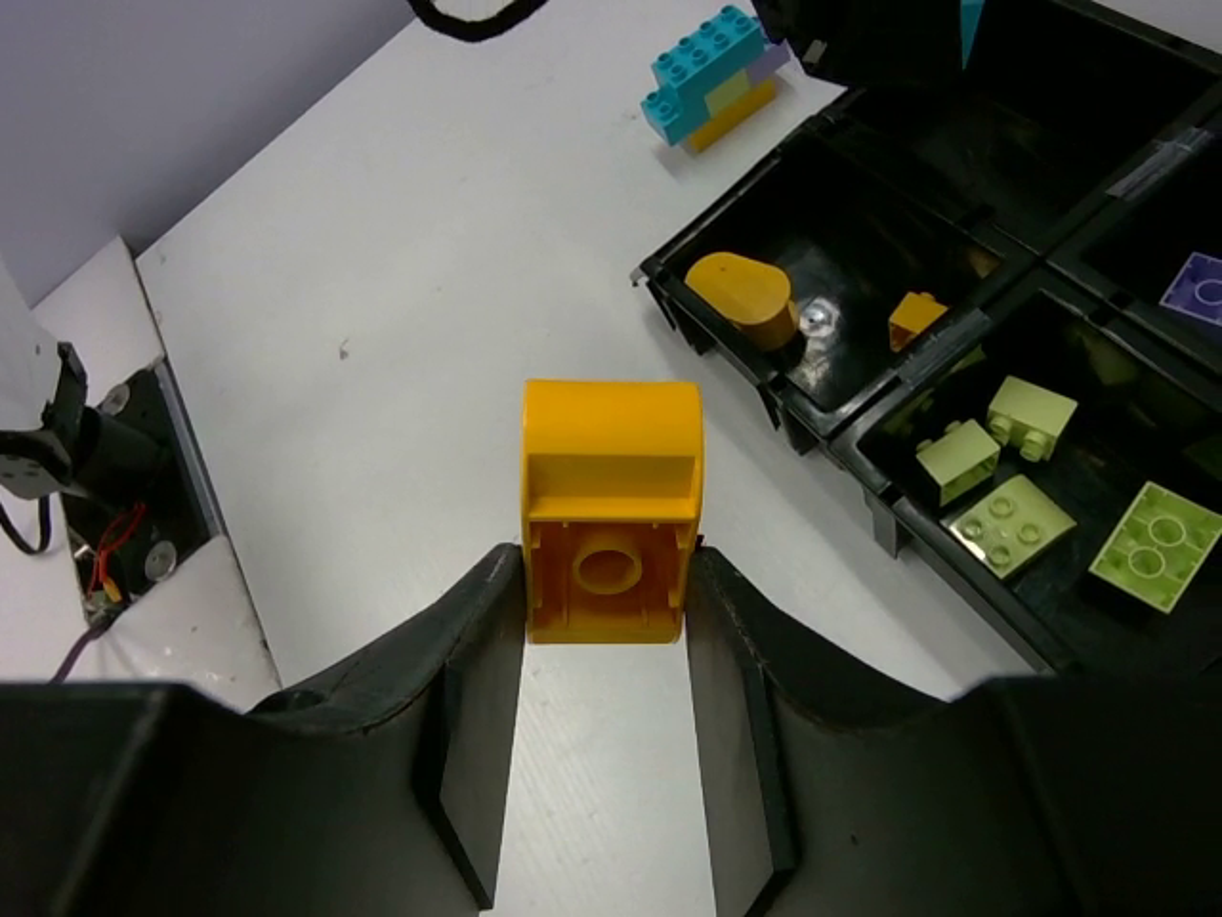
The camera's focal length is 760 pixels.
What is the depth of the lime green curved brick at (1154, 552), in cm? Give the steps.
True size ≈ 4.6 cm
Edges: (1129, 593), (1188, 501)
Size in the image = √((1188 − 1129)² + (593 − 501)²) = 109 px
Depth = focal length × true size / size in the image = 760 × 4.6 / 109 = 32.1 cm
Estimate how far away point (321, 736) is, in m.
0.047
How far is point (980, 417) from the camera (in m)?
0.360
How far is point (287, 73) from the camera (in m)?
0.705
